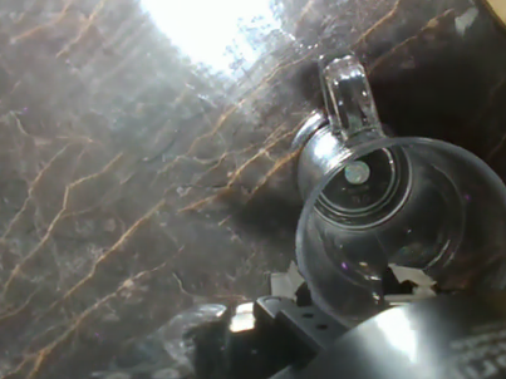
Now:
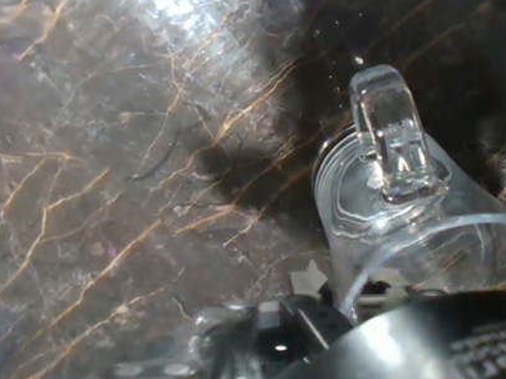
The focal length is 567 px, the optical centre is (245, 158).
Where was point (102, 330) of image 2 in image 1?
[109, 304]
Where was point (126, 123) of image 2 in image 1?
[140, 112]
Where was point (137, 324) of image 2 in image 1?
[141, 298]
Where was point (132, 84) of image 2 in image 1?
[147, 79]
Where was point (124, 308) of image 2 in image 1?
[130, 282]
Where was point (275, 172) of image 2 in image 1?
[264, 158]
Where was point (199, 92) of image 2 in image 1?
[201, 87]
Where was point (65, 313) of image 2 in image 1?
[78, 285]
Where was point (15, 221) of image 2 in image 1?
[41, 197]
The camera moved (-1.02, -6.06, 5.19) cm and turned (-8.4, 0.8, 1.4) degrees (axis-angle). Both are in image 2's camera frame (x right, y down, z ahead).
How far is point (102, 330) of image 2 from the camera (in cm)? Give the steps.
Same point in image 1: (109, 304)
Lens distortion: small
Without the rotation = (109, 304) rotated by (8.4, -0.8, -1.4) degrees = (107, 222)
Disparity in y = 222 - 330 = -108 px
Pixels from centre = 222 - 158 = 64 px
Depth = (focal length · move down - pixels from centre · move ahead) / disparity = (567 · (-6.06) - 64 · 5.19) / (-108) = (-3436.02 - 332.16) / (-108) = -3768.18 / (-108) = 34.9 cm
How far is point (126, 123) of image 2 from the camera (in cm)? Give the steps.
Same point in image 1: (140, 112)
Lens distortion: small
Without the rotation = (140, 112) rotated by (8.4, -0.8, -1.4) degrees = (127, 29)
Disparity in y = 29 - 123 = -94 px
Pixels from centre = 29 - 158 = -129 px
Depth = (focal length · move down - pixels from centre · move ahead) / disparity = (567 · (-6.06) - (-129) · 5.19) / (-94) = (-3436.02 - (-669.51)) / (-94) = -2766.51 / (-94) = 29.4 cm
